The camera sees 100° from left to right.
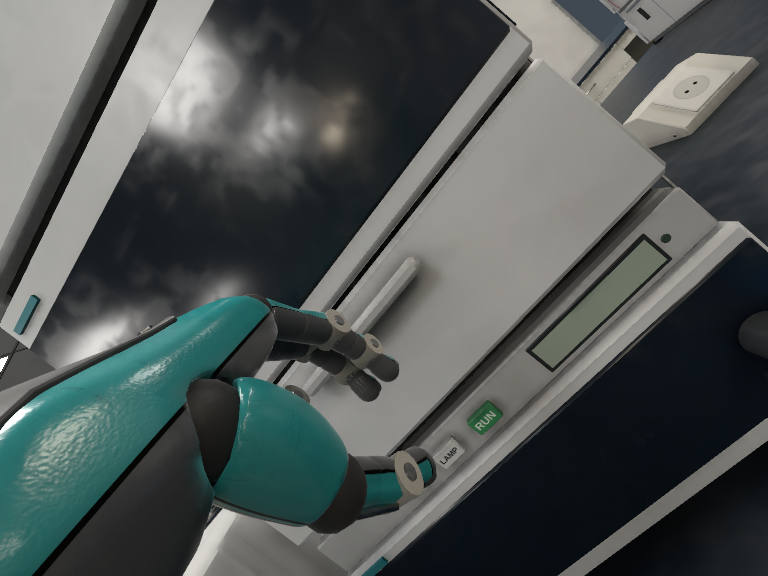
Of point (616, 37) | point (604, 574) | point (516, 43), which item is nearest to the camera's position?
point (516, 43)

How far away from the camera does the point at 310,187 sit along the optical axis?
0.21 metres

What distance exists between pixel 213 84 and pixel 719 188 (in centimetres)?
63.4

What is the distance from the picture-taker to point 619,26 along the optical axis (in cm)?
277.2

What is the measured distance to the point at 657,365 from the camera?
0.21 meters

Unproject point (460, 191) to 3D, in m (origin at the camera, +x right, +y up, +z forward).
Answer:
(0.049, 0.061, 0.205)

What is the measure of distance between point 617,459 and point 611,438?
18 mm

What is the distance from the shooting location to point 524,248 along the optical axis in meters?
0.21

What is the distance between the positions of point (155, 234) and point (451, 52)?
0.23 metres

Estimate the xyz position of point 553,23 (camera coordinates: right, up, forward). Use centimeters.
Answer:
(164.5, 256.8, 311.9)

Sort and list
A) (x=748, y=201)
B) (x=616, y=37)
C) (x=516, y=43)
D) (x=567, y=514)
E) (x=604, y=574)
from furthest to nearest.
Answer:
1. (x=616, y=37)
2. (x=748, y=201)
3. (x=604, y=574)
4. (x=567, y=514)
5. (x=516, y=43)

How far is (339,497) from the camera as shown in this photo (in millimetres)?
61

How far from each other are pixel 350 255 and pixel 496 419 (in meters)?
0.16

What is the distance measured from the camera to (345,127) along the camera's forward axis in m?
0.20

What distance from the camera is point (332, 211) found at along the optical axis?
21.3 cm

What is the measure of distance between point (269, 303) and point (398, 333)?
0.485 feet

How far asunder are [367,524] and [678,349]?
10.59 inches

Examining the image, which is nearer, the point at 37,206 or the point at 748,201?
the point at 37,206

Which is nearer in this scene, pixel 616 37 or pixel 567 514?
pixel 567 514

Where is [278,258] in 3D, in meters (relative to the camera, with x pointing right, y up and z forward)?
(-0.073, 0.021, 0.224)

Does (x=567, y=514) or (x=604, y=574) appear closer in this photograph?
(x=567, y=514)

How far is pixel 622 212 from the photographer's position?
0.650ft

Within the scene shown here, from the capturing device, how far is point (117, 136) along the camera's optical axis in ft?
0.72
